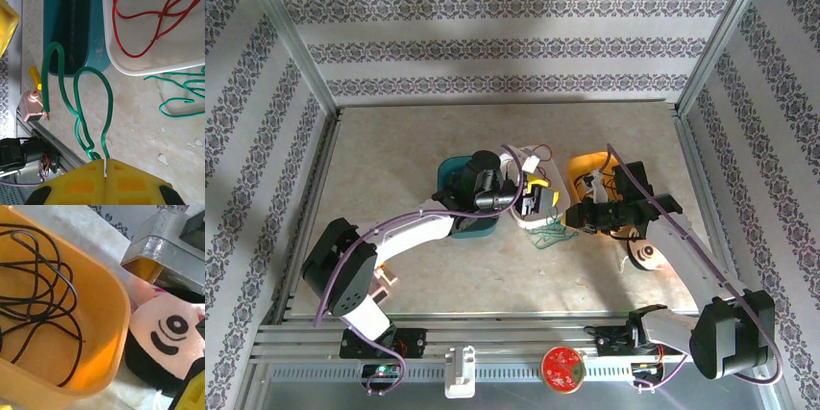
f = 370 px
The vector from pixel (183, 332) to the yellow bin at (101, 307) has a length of 9.1 centimeters.
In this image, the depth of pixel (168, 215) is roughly 13.9 centimeters.
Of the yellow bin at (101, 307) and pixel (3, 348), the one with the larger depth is the yellow bin at (101, 307).
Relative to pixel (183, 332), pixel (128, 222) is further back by 28.3 centimeters.
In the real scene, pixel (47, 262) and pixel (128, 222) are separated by 32.1 centimeters, point to point.
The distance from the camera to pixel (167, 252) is 13.8 centimeters.
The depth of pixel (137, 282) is 42.1 centimeters.
